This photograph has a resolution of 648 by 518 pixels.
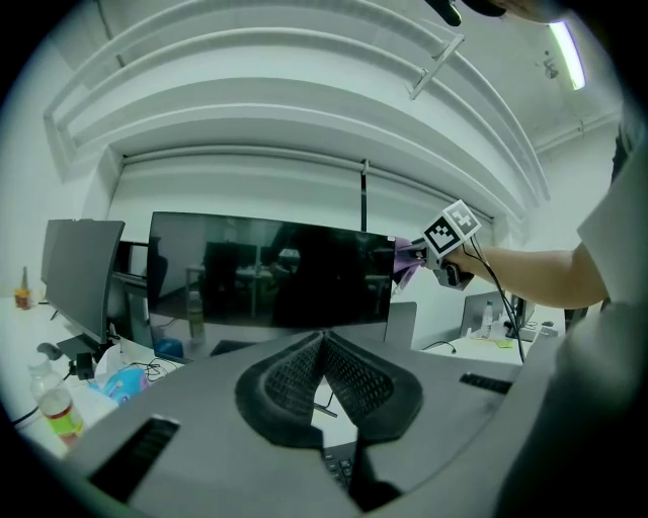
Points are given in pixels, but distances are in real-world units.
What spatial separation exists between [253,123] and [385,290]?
959 millimetres

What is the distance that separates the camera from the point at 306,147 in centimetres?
78.6

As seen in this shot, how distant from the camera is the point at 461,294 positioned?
1.024 meters

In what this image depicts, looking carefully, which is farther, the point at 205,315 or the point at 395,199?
the point at 395,199

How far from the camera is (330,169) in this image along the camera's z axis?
2.835 feet

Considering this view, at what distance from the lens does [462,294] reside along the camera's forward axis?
1.027m

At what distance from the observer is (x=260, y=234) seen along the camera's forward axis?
31.9 centimetres

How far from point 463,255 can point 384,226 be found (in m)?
0.699

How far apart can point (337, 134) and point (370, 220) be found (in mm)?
518

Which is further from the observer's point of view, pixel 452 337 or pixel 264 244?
pixel 452 337

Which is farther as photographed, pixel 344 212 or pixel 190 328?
pixel 344 212

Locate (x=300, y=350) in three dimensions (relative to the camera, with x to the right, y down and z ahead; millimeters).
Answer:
(-14, 54, 80)

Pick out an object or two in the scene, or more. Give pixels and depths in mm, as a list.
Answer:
- screen (356, 271): 373 mm

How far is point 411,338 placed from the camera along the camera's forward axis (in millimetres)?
557

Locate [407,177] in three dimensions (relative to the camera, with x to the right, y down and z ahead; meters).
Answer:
(0.606, -0.576, 0.959)

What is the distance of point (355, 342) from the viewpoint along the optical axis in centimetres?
8.8

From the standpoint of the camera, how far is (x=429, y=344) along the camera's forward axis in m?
0.917

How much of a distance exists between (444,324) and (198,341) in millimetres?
1462
